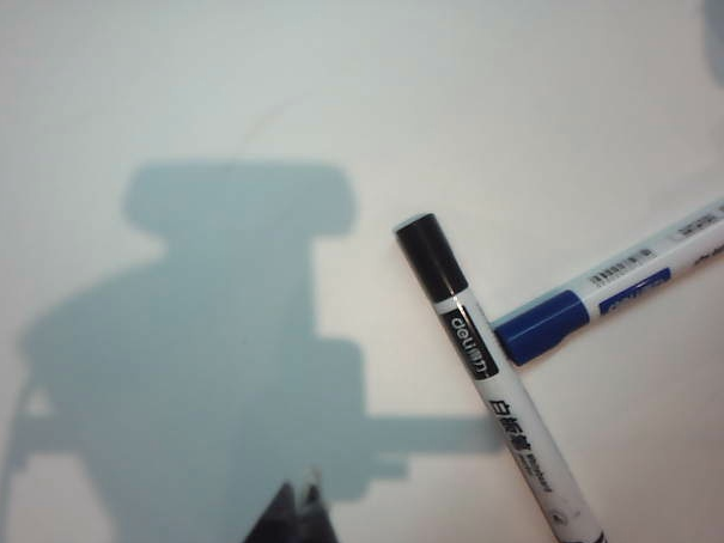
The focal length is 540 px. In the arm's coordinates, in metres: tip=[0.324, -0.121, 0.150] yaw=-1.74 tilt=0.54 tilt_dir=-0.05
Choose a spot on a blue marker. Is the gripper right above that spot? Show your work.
Blue marker: at (609, 297)
Spot straight below the gripper: (346, 393)
Gap right in the image ≈ 0.094 m
Gap up in the image ≈ 0.040 m
Image right, in the arm's axes = (cos(yaw), sin(yaw)) = (cos(-1.74), sin(-1.74)) = (-0.168, -0.986)
Image up, in the arm's axes = (-sin(yaw), cos(yaw)) = (0.986, -0.168)
Move = gap right * image right + gap up * image up = 0.094 * (-0.168, -0.986) + 0.040 * (0.986, -0.168) = (0.024, -0.099) m
New position = tip + move = (0.324, -0.121) + (0.024, -0.099) = (0.348, -0.220) m
Length of the move = sqrt(0.024^2 + (-0.099)^2) = 0.102 m
Lined up (within 0.02 m)? 0.102 >= 0.02, so no
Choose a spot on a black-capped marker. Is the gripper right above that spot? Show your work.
Black-capped marker: at (502, 391)
Spot straight below the gripper: (346, 393)
Gap right in the image ≈ 0.057 m
Gap up in the image ≈ 0.006 m
Image right, in the arm's axes = (cos(yaw), sin(yaw)) = (cos(-1.74), sin(-1.74)) = (-0.168, -0.986)
Image up, in the arm's axes = (-sin(yaw), cos(yaw)) = (0.986, -0.168)
Move = gap right * image right + gap up * image up = 0.057 * (-0.168, -0.986) + 0.006 * (0.986, -0.168) = (-0.004, -0.057) m
New position = tip + move = (0.324, -0.121) + (-0.004, -0.057) = (0.320, -0.178) m
Length of the move = sqrt((-0.004)^2 + (-0.057)^2) = 0.057 m
Lined up (within 0.02 m)? 0.057 >= 0.02, so no
